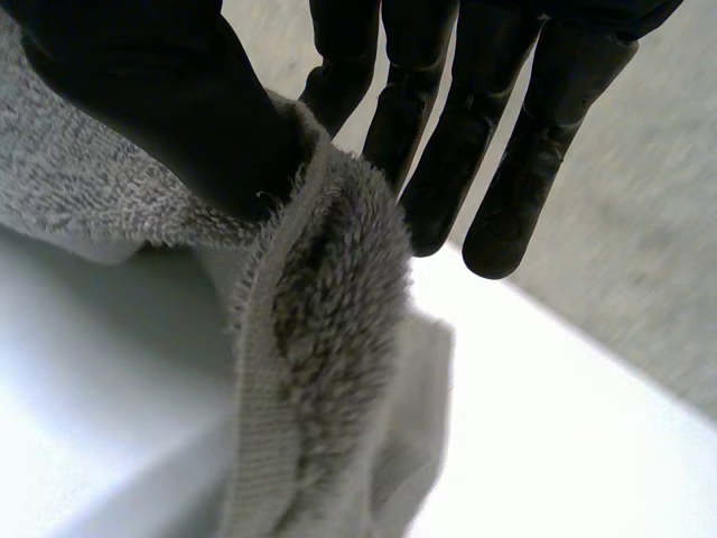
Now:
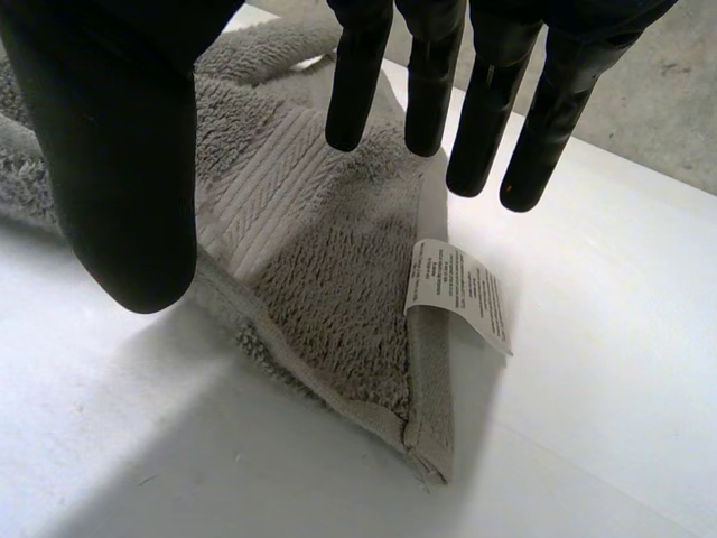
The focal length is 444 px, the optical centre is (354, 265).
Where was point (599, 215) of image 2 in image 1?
[565, 409]
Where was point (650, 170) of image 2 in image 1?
[618, 360]
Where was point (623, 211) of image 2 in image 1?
[587, 406]
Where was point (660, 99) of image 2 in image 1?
[632, 301]
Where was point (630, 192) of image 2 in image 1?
[596, 384]
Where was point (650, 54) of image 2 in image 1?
[626, 263]
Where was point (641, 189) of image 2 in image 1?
[607, 382]
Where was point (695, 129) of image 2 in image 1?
[659, 334]
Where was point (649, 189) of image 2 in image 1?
[614, 383]
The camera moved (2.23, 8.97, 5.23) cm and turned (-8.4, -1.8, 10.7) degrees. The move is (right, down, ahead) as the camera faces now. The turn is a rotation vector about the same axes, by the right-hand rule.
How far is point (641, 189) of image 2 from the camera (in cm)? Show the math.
Match in image 1: (607, 382)
Lens distortion: small
With the camera's turn undone = (607, 382) rotated by (8.4, 1.8, -10.7) degrees = (632, 267)
Shift in y = 267 - 189 = 78 px
Pixels from centre = 267 - 265 = 2 px
Depth = (focal length * move down - pixels from centre * move ahead) / shift = (444 * 8.97 - 2 * 5.23) / 78 = (3982.68 - 10.46) / 78 = 3972.22 / 78 = 50.9 cm
